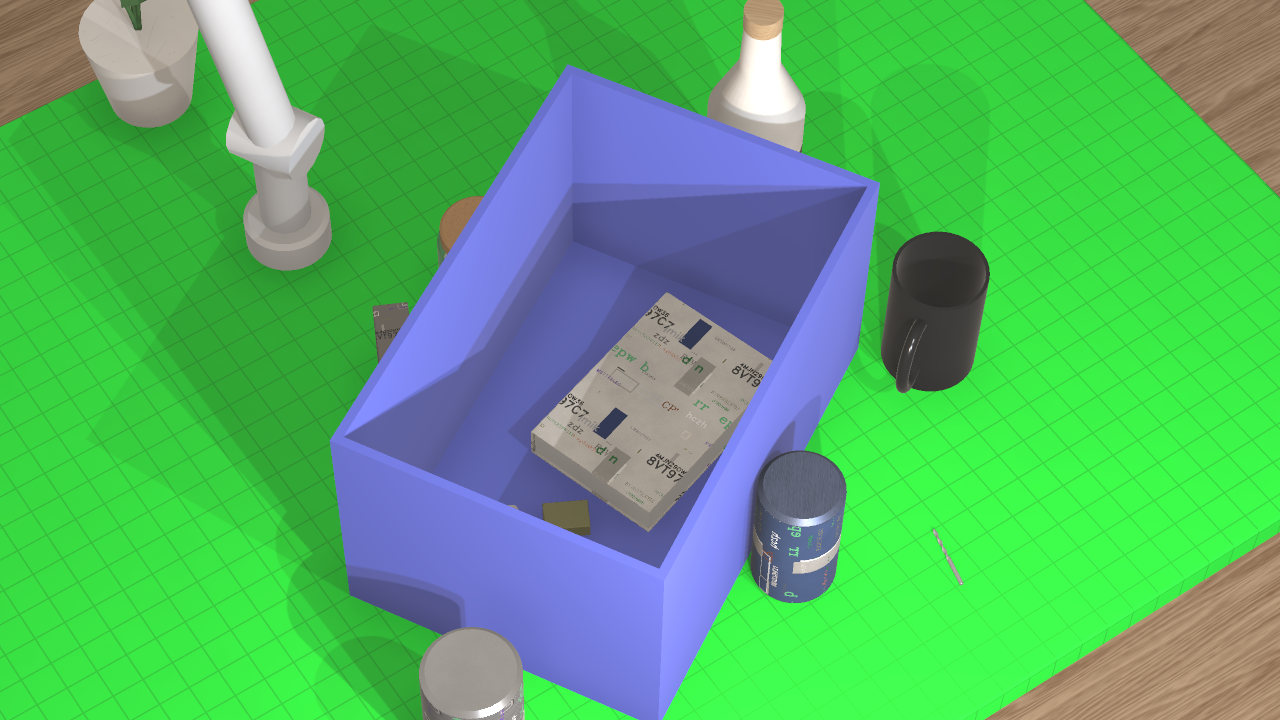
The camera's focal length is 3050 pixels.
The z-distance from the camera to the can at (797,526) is 2.2 metres.
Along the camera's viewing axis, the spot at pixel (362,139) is 2.6 metres out.
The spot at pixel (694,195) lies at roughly 2.4 metres from the camera.
